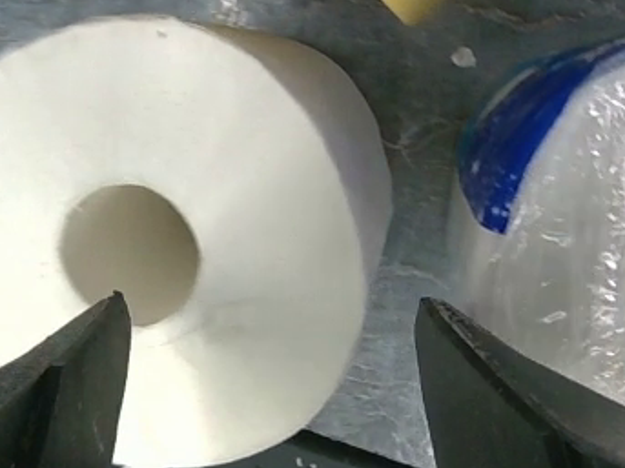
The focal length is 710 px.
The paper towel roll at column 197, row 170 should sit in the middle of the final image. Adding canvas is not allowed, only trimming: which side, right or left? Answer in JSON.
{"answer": "right"}
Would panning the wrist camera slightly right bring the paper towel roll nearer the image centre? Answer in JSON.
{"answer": "no"}
